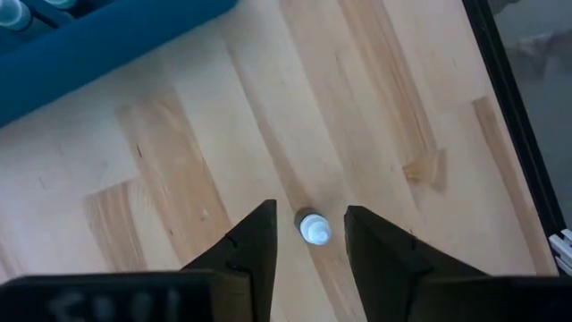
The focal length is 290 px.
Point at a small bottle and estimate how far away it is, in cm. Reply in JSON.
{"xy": [313, 224], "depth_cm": 17.2}
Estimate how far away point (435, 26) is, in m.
0.22
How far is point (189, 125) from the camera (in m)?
0.20
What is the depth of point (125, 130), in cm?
19.5
